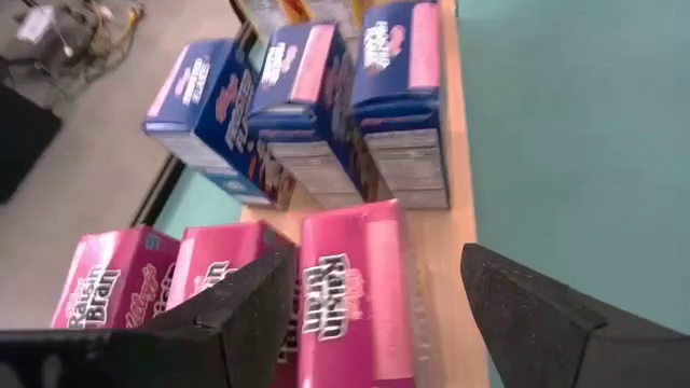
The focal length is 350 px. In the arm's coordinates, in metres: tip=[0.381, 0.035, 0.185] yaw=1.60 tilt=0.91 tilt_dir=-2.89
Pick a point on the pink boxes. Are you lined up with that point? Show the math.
Pink boxes: pixel (350, 291)
Going straight down, the gripper lands at: (391, 276)
Offset right in the image ≈ -0.014 m
Offset up in the image ≈ -0.005 m
Image right, in the arm's axes = (cos(yaw), sin(yaw)) = (cos(1.60), sin(1.60)) = (-0.029, 1.000)
Image up, in the arm's axes = (-sin(yaw), cos(yaw)) = (-1.000, -0.029)
Move = offset right * image right + offset up * image up = -0.014 * (-0.029, 1.000) + (-0.005) * (-1.000, -0.029) = (0.005, -0.014) m
New position = tip + move = (0.381, 0.035) + (0.005, -0.014) = (0.386, 0.021) m
Distance to move = sqrt(0.005^2 + (-0.014)^2) = 0.015 m
Lined up (within 0.02 m)? 0.015 < 0.02, so yes
